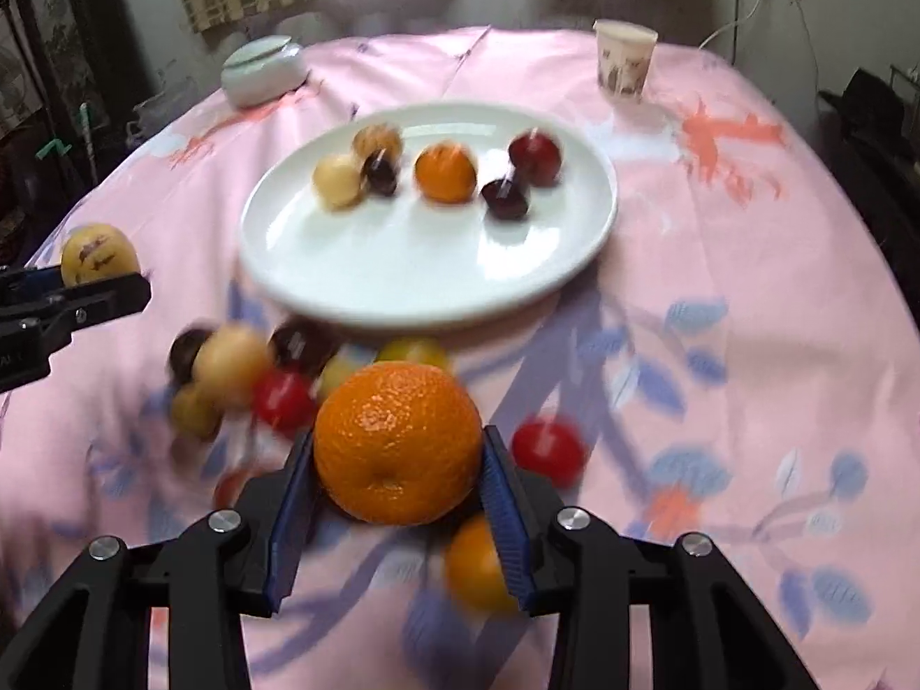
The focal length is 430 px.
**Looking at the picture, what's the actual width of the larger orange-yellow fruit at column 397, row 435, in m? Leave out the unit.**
0.044

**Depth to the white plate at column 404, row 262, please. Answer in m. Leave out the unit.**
0.262

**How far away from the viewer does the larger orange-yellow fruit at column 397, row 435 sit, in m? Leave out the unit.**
0.102

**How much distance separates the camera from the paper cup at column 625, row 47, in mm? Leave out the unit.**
328

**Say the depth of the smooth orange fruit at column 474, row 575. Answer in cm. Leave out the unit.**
12.4

